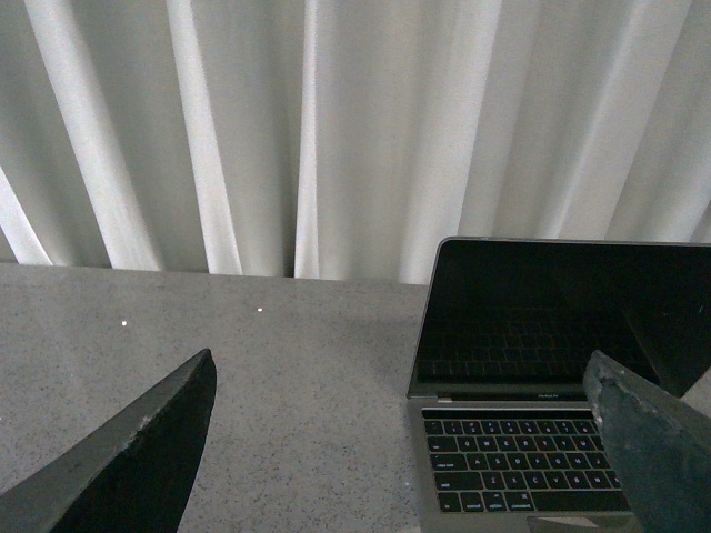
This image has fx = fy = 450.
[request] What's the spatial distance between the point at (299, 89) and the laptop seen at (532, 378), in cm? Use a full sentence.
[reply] The point at (299, 89) and the laptop seen at (532, 378) are 42.2 cm apart.
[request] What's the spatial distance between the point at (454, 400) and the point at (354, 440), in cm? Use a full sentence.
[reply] The point at (454, 400) and the point at (354, 440) are 11.8 cm apart.
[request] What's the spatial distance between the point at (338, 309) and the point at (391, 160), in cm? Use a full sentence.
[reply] The point at (338, 309) and the point at (391, 160) are 21.3 cm apart.
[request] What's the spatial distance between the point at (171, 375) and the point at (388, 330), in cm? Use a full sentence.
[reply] The point at (171, 375) and the point at (388, 330) are 49.6 cm apart.
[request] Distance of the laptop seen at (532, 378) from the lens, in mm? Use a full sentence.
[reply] From the lens, the laptop seen at (532, 378) is about 434 mm away.
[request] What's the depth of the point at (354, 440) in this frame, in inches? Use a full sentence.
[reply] The point at (354, 440) lies at roughly 16.7 in from the camera.
